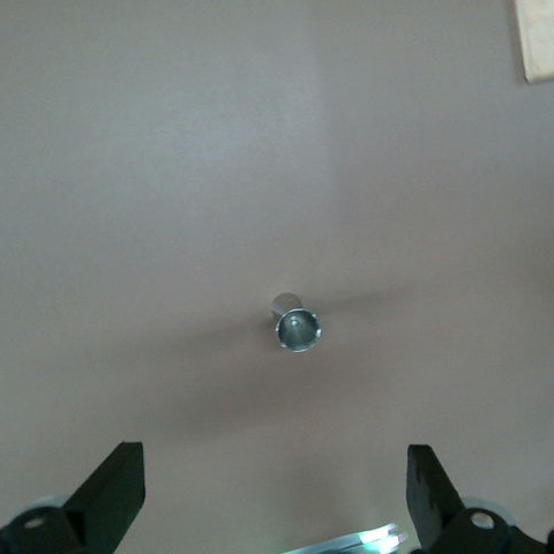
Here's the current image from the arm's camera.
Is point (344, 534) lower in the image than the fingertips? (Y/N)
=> Y.
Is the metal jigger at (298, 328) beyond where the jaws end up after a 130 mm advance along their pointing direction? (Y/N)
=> Y.
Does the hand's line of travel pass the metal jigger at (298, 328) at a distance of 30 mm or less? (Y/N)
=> Y.
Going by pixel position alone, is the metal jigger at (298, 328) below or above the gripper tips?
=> Above.
